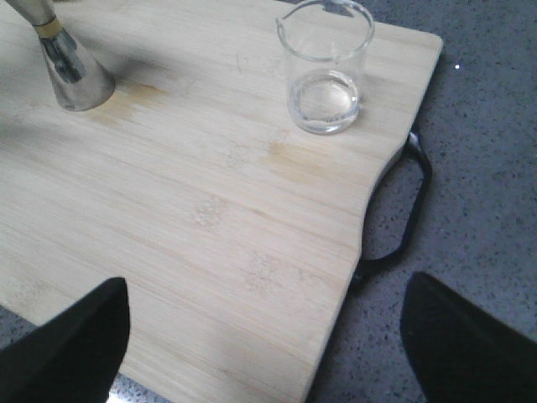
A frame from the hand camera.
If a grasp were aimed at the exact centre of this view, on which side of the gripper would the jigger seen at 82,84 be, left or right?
left

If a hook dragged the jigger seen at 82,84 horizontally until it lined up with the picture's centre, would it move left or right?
right

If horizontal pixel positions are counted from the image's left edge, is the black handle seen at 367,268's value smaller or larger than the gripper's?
larger

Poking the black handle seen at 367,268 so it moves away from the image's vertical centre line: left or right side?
left

